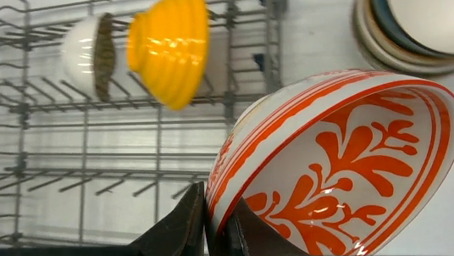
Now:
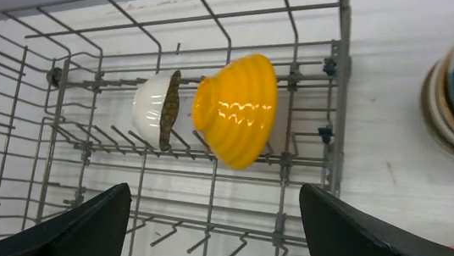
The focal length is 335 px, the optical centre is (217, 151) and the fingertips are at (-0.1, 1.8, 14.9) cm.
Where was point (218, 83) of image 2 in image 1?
[148, 19]
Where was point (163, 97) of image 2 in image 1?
[94, 41]
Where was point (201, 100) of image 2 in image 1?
[133, 40]
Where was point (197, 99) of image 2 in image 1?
[129, 40]
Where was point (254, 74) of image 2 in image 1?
[184, 7]
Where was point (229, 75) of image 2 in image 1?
[159, 10]
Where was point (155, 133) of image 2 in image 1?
[88, 79]
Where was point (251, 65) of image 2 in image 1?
out of view
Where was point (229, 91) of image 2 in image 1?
[159, 26]
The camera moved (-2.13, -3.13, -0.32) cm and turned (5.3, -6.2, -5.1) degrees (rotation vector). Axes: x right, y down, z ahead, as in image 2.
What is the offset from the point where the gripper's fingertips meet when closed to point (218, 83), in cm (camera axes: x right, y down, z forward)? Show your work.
In image 1: (148, 19)
Lens distortion: small
Without the rotation = (148, 19) rotated by (-5.3, 6.2, 5.1) degrees = (197, 51)
Shift in y = 51 - 83 = -32 px
Pixels from centre = 51 - 151 = -100 px
Depth = (focal length × move down - pixels from centre × move ahead) / shift = (335 × (-3.13) - (-100) × (-0.32)) / (-32) = (-1048.55 - 32) / (-32) = -1080.55 / (-32) = 33.8 cm
Right of the camera = (x - centre x) × depth / focal length = (218 - 217) × 33.8 / 335 = 0.1 cm
Down from the camera = (y - centre y) × depth / focal length = (83 - 151) × 33.8 / 335 = -6.9 cm
Offset = (right, down, depth) - fingertips = (0.1, -6.9, 33.8) - (-0.1, 1.8, 14.9) = (0.2, -8.7, 18.9) cm
Would closing now pinch that exact spot? no
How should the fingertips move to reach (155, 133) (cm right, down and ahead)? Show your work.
In image 1: (88, 79)
Lens distortion: small
Without the rotation = (88, 79) rotated by (-5.3, 6.2, 5.1) degrees = (135, 104)
Shift in y = 104 - 133 = -29 px
Pixels from centre = 104 - 151 = -47 px
Depth = (focal length × move down - pixels from centre × move ahead) / shift = (335 × (-3.13) - (-47) × (-0.32)) / (-29) = (-1048.55 - 15.04) / (-29) = -1063.59 / (-29) = 36.7 cm
Right of the camera = (x - centre x) × depth / focal length = (155 - 217) × 36.7 / 335 = -6.8 cm
Down from the camera = (y - centre y) × depth / focal length = (133 - 151) × 36.7 / 335 = -2.0 cm
Offset = (right, down, depth) - fingertips = (-6.8, -2.0, 36.7) - (-0.1, 1.8, 14.9) = (-6.7, -3.8, 21.8) cm
Would closing now pinch that exact spot? no
